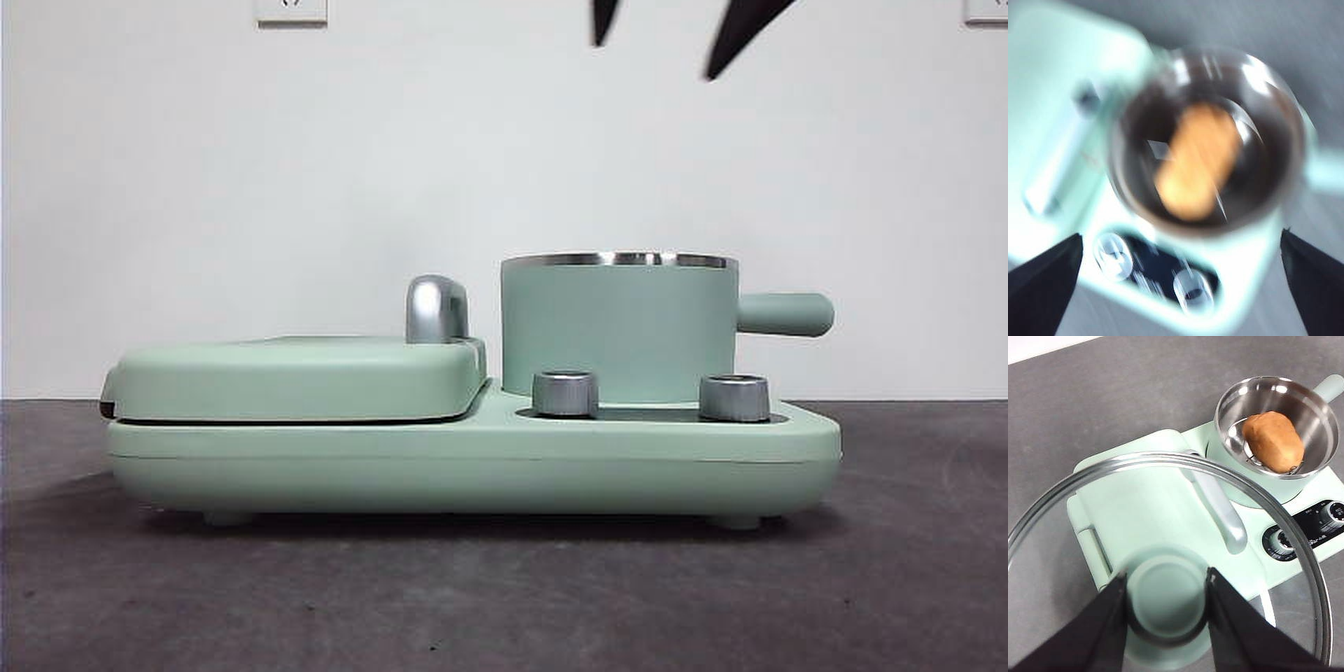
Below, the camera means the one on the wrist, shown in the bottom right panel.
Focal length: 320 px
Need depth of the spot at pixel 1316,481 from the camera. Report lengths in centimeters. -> 47.4 centimeters.
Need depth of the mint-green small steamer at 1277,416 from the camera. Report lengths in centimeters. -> 41.6 centimeters.
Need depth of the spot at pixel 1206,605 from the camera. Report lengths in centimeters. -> 11.5 centimeters.
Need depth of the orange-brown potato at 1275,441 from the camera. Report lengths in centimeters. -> 39.7 centimeters.
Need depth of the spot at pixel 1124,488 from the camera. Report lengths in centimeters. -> 40.9 centimeters.
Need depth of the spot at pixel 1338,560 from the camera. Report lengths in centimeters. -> 48.5 centimeters.
